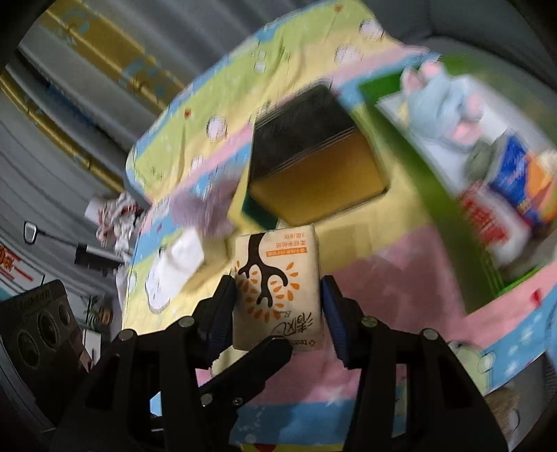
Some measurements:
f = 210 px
Question: What depth does the camera see pixel <268, 382> at?
Answer: It's about 17.2 centimeters away.

Question: Given pixel <211, 209> and pixel <344, 106>, return the one closer to the camera.
Answer: Pixel <344, 106> is nearer.

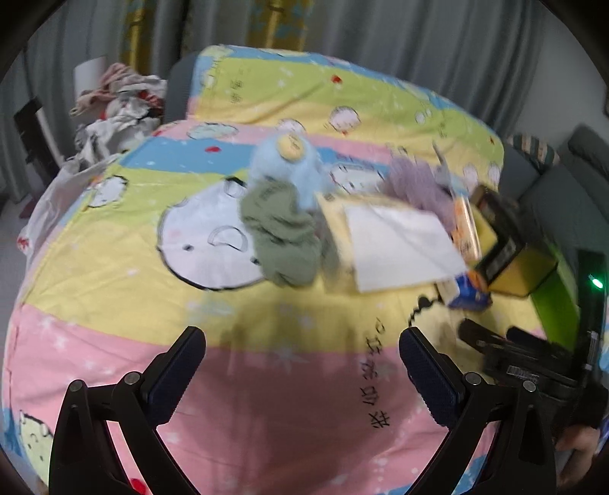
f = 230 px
Question: What depth does the camera see pixel <151, 177> at?
Answer: It's about 25.8 centimeters away.

Question: Given pixel <363, 161> and pixel <387, 196>, return the one closer to the camera.
Answer: Pixel <387, 196> is nearer.

